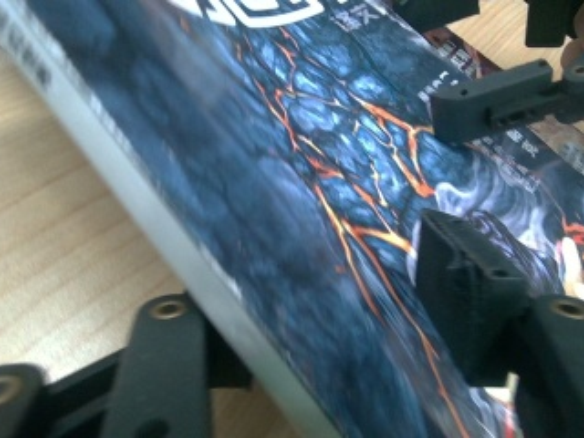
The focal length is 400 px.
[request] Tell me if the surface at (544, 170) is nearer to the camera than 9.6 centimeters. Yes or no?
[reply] no
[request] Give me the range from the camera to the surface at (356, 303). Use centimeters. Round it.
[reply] 9
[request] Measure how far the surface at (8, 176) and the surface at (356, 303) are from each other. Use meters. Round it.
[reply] 0.12
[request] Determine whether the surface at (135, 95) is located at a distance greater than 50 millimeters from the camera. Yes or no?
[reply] yes
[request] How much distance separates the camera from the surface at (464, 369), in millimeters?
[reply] 76
